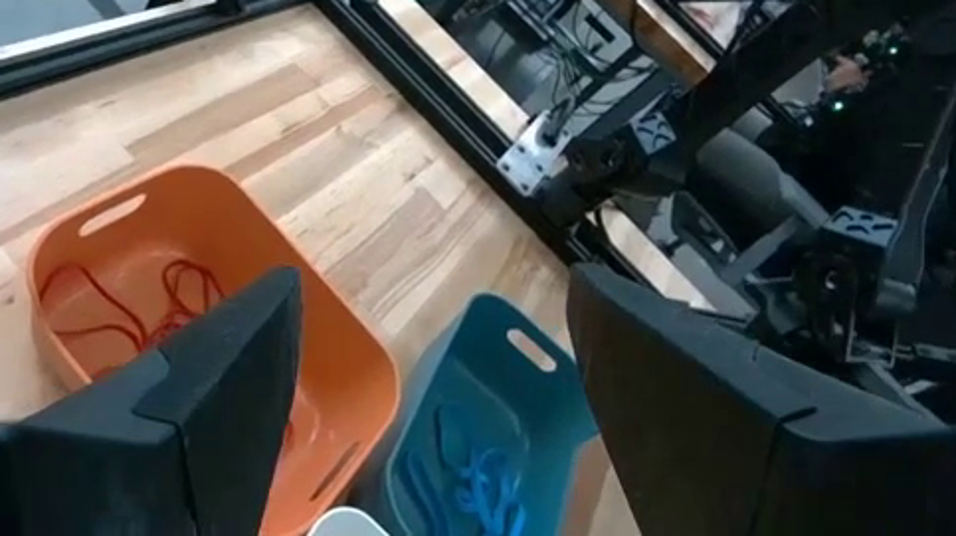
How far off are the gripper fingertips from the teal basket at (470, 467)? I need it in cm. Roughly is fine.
42 cm
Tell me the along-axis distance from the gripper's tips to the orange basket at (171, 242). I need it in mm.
307 mm
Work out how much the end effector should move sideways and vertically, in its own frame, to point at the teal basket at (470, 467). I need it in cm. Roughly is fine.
right: 5 cm; down: 31 cm
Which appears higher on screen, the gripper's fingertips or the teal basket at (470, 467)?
the gripper's fingertips
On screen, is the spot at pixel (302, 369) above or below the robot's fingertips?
below
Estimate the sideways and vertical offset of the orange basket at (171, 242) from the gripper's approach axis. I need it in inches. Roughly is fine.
left: 6 in; down: 5 in
